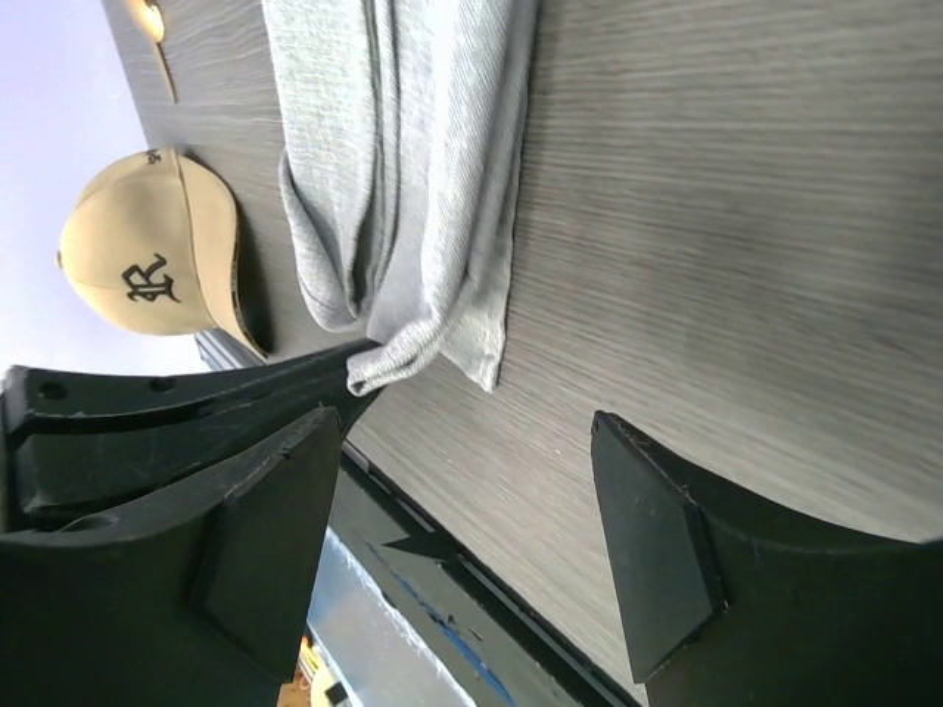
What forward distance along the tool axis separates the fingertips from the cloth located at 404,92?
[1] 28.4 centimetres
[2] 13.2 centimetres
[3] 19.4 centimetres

[2]

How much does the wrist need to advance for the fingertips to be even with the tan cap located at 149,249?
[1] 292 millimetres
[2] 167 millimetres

[1]

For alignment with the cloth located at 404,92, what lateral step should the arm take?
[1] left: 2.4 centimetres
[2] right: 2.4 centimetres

[1]

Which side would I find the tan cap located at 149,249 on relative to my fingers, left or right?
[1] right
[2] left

[2]

